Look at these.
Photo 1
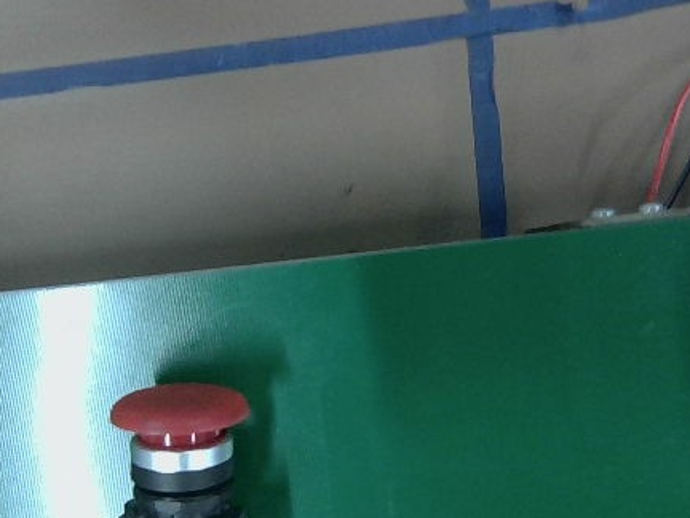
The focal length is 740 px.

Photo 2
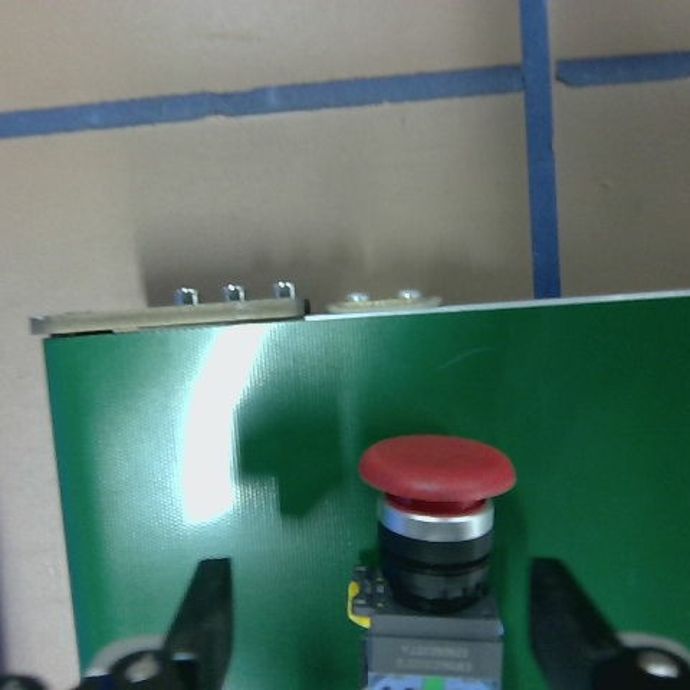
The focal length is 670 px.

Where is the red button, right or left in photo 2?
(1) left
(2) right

2

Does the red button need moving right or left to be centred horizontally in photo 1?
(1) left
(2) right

2

